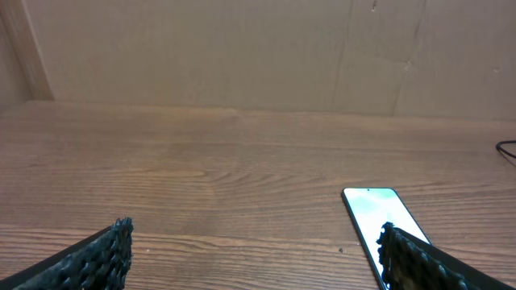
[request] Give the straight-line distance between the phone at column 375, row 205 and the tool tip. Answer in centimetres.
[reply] Something like 29.0 cm.
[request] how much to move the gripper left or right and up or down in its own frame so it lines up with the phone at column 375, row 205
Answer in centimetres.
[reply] The gripper should go 15.1 cm to the right and 14.7 cm down.
